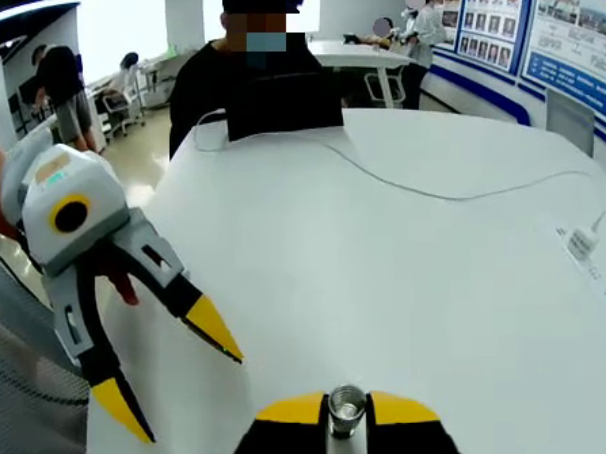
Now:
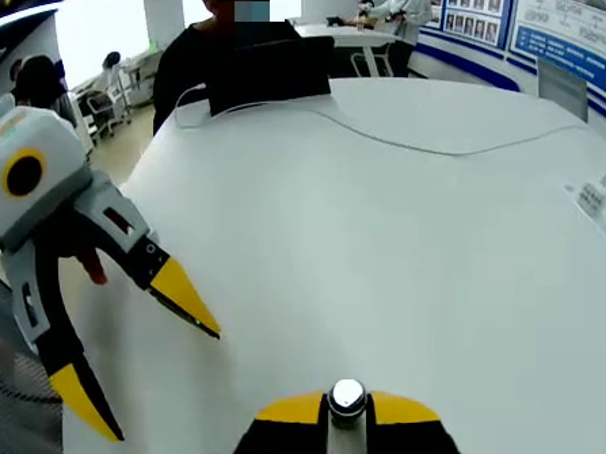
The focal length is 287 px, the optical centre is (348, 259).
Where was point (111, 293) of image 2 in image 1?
[140, 311]
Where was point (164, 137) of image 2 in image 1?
[184, 158]
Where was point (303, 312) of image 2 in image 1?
[310, 342]
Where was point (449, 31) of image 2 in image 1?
[463, 54]
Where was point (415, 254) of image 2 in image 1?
[408, 296]
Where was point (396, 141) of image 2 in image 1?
[401, 183]
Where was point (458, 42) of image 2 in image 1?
[472, 66]
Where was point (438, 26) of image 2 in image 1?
[452, 48]
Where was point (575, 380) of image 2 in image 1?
[540, 412]
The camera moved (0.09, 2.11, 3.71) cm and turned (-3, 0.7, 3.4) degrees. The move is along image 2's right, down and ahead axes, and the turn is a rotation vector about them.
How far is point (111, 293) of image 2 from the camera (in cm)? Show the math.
In image 1: (140, 311)
Lens distortion: too large to triangulate
Estimated depth ~ 18.5 cm
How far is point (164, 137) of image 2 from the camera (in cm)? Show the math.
In image 1: (184, 158)
Lens distortion: too large to triangulate
Estimated depth ~ 38.3 cm
